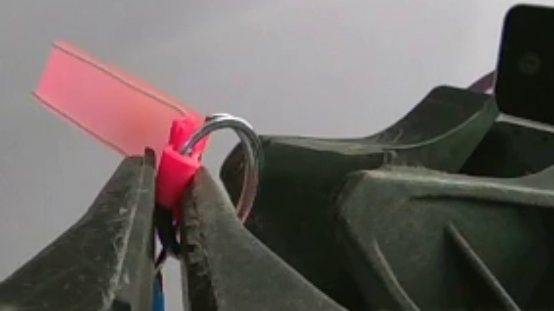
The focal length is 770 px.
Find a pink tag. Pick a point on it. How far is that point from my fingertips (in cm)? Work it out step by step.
Where the fingertips would meet: at (164, 175), depth ≈ 14.9 cm
Pink tag: at (120, 110), depth ≈ 15.9 cm
Ahead = object depth - fingertip depth = 15.9 - 14.9 = 1.0 cm
Right of the fingertips ≈ -0.9 cm
Down from the fingertips ≈ -1.2 cm
Straight-line distance = √(ahead² + right² + down²) = √(1.0² + (-0.9)² + (-1.2)²) = 1.8 cm
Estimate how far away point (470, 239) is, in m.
0.176
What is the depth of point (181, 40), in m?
0.755
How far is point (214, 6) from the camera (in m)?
0.764
